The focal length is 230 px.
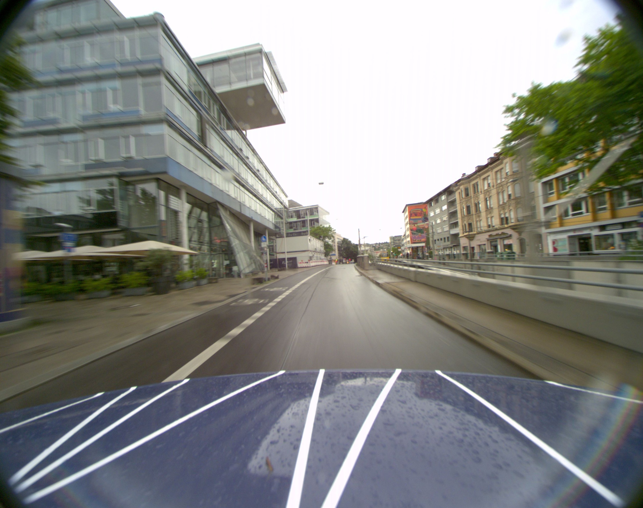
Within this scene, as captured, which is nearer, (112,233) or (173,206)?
(112,233)

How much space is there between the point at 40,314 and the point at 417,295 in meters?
14.4

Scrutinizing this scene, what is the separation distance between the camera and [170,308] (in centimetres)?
831

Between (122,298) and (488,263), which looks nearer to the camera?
(122,298)

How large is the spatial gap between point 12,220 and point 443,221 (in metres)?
66.7

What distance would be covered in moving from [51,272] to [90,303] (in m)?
11.8

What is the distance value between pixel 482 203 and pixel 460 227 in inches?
350

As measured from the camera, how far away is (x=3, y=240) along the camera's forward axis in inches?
216

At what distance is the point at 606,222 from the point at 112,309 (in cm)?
4048

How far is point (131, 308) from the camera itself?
891 centimetres

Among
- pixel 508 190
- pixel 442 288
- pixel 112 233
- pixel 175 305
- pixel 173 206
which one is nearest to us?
pixel 442 288

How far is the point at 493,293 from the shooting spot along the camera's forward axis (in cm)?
516

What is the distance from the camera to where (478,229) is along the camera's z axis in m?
44.9

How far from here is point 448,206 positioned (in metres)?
55.6

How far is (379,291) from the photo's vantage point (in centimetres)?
1018

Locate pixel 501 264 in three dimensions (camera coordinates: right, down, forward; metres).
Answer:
(13.26, 0.62, 16.72)

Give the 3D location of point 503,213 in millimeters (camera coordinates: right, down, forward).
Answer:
(30499, -7297, 38028)

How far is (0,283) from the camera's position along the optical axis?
540 cm

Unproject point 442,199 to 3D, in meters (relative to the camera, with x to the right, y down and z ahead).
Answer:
(31.19, -14.70, 58.57)

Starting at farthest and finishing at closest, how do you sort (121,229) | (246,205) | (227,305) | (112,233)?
(246,205) > (112,233) > (121,229) > (227,305)

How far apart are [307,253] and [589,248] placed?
3701 cm

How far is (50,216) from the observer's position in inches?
625
